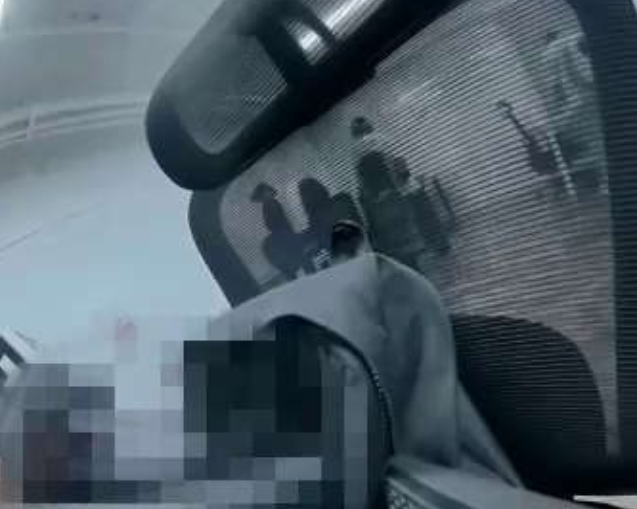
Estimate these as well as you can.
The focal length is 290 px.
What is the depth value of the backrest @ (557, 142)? The backrest @ (557, 142) sits about 0.160 meters away.
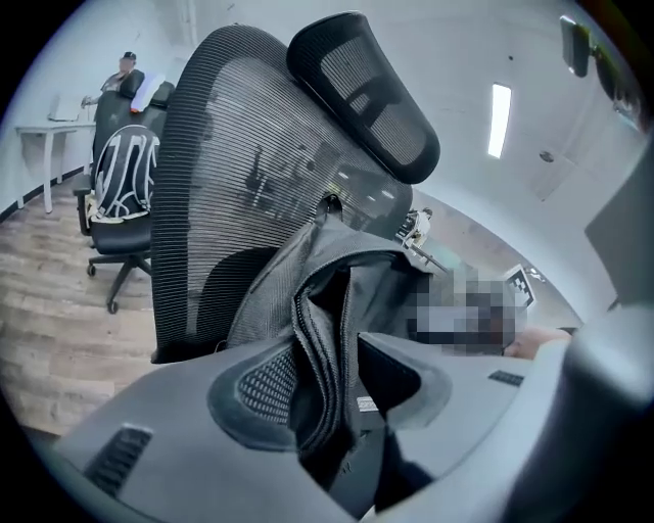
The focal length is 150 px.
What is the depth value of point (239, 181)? Point (239, 181) sits about 0.160 meters away.
